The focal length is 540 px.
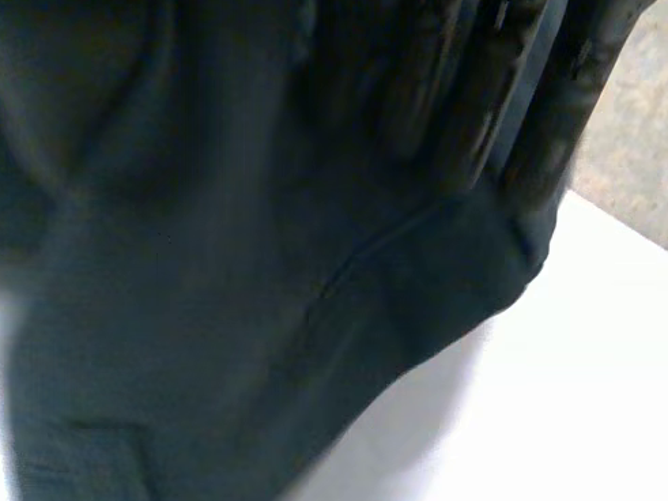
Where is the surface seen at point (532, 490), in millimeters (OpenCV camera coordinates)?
(123, 149, 334)

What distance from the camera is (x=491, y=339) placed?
0.42 meters

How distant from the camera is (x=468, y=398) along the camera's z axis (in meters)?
0.38

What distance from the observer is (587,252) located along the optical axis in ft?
1.80

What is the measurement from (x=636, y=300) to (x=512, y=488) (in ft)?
0.87

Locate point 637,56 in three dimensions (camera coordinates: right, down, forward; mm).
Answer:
(356, -227, 607)

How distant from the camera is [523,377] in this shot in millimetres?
399

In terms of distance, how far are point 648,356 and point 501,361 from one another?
0.469ft

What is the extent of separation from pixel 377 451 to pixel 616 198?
48.3 cm

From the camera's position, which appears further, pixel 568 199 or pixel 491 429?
pixel 568 199

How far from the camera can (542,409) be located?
1.252 ft

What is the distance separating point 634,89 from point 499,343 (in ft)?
1.30

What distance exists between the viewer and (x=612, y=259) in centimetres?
55.2

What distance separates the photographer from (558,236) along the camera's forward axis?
0.56 meters

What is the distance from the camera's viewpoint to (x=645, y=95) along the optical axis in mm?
606

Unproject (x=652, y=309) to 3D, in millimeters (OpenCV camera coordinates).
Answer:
(300, 56, 497)

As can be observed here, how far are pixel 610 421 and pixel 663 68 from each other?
1.400ft

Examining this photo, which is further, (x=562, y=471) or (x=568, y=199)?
(x=568, y=199)

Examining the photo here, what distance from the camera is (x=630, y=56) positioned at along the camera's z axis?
0.61 metres

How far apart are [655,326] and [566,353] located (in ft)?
0.38

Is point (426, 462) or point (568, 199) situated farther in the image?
point (568, 199)
